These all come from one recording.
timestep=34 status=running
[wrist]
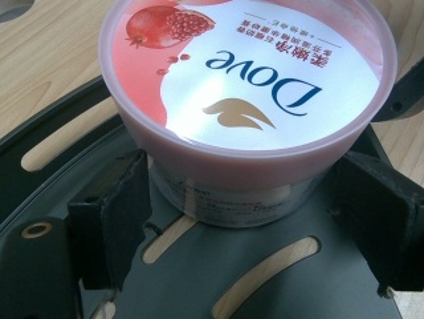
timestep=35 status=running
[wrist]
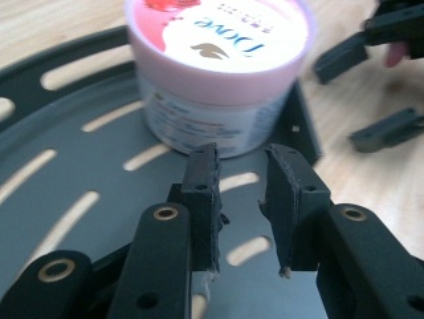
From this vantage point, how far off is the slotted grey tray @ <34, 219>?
Depth: 15.2 cm.
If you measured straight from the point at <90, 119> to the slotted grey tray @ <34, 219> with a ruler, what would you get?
It comes to 7.0 cm.
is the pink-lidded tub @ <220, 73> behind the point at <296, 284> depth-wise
no
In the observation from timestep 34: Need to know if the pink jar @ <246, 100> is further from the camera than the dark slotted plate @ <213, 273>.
no
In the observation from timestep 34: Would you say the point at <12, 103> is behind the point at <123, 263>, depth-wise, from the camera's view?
yes
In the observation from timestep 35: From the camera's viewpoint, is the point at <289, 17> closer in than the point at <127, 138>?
yes
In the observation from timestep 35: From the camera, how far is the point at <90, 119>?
That's 18.9 cm.
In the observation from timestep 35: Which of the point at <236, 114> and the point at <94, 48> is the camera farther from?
Probably the point at <94, 48>.
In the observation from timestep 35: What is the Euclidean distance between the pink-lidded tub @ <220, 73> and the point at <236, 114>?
I get 2.8 cm.
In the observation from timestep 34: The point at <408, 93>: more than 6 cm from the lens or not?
yes
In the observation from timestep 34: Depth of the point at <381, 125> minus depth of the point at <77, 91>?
Roughly 3.1 cm.
